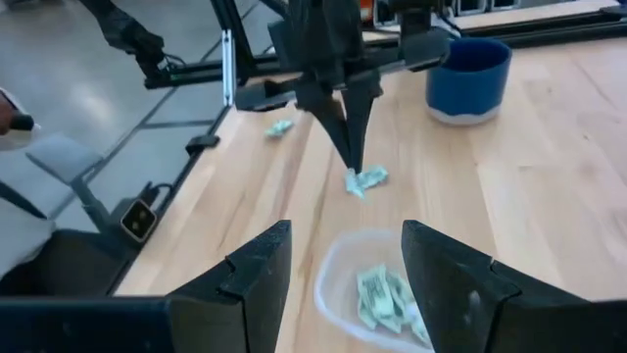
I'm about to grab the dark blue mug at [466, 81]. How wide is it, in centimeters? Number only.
9.8
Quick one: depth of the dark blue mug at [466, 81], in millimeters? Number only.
396
